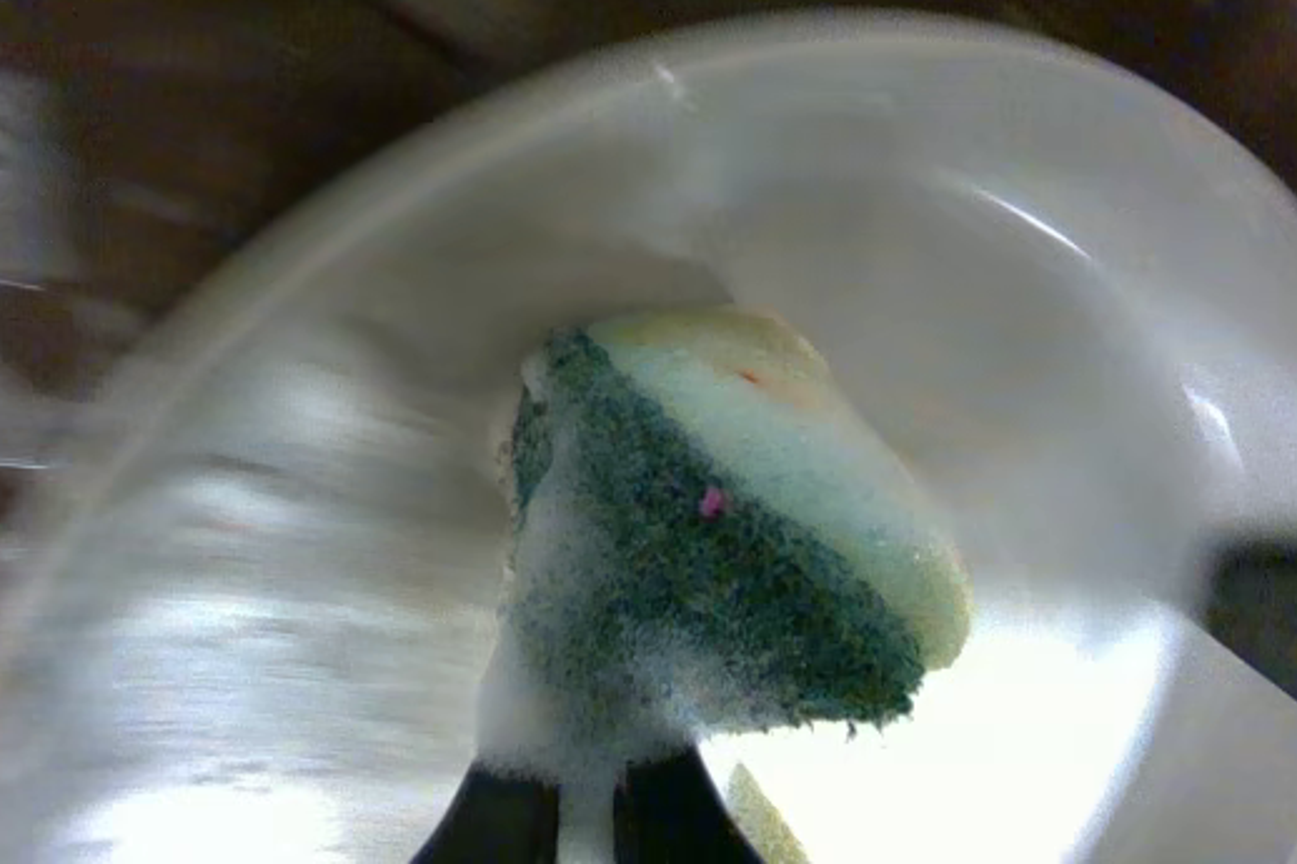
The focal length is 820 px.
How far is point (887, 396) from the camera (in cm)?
10.4
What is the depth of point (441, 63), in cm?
8.0
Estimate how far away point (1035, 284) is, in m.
0.11
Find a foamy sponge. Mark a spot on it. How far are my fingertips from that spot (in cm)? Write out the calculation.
Where the fingertips would meet: pixel (586, 702), depth ≈ 9.5 cm
Foamy sponge: pixel (734, 599), depth ≈ 7.7 cm
Forward = object depth - fingertip depth = 7.7 - 9.5 = -1.8 cm
Right of the fingertips ≈ 1.4 cm
Down from the fingertips ≈ -1.6 cm
Straight-line distance = √(forward² + right² + down²) = √((-1.8)² + 1.4² + (-1.6)²) = 2.8 cm
